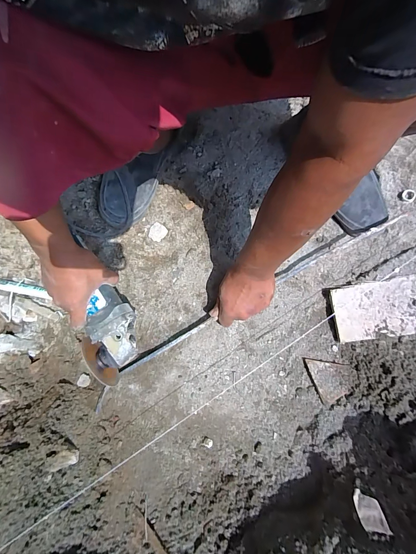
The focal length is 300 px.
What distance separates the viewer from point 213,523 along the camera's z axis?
473mm

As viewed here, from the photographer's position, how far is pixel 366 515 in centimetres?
36.9

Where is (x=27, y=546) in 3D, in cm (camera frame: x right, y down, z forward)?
(-28.0, 42.0, 46.6)

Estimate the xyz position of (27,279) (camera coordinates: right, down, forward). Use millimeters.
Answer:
(-396, 5, 659)

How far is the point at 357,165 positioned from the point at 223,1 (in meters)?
0.155

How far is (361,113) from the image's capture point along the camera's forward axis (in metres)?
0.214

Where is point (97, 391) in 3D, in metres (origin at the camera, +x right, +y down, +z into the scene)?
(-0.198, 0.205, 0.538)

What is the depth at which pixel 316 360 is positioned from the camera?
53.1cm

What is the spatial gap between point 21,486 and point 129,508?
0.596 ft

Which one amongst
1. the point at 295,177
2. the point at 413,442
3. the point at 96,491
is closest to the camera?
the point at 295,177

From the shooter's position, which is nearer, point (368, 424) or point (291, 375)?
point (368, 424)

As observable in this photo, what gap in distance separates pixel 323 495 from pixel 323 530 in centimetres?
4.6

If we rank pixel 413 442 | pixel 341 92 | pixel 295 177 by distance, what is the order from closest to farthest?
1. pixel 341 92
2. pixel 295 177
3. pixel 413 442

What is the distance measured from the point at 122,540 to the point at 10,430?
0.287 meters

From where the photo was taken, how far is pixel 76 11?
7.67 inches

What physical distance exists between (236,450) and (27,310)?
1.707 feet

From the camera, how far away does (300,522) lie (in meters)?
0.417

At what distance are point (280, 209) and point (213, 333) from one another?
0.291 m

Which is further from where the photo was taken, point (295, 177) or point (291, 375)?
point (291, 375)

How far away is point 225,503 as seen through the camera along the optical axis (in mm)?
475

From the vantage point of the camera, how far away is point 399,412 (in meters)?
0.467

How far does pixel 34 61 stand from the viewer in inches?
7.72

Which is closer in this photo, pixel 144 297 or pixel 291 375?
pixel 291 375
